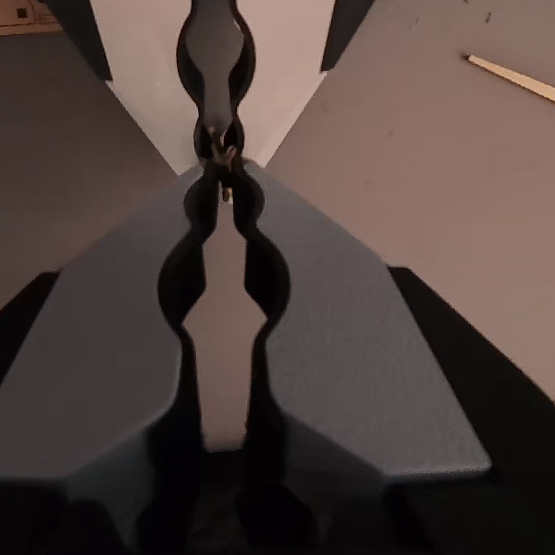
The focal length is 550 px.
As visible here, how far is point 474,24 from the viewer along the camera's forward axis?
0.678ft

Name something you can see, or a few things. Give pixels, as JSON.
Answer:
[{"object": "gear", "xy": [221, 154]}]

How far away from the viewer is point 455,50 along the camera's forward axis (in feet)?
0.688

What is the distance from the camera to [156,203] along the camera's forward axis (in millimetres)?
112

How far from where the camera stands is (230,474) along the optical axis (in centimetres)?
26.0

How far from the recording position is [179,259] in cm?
9.9

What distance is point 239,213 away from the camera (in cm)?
12.6

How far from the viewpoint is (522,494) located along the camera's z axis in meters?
0.068

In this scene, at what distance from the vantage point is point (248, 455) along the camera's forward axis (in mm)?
266
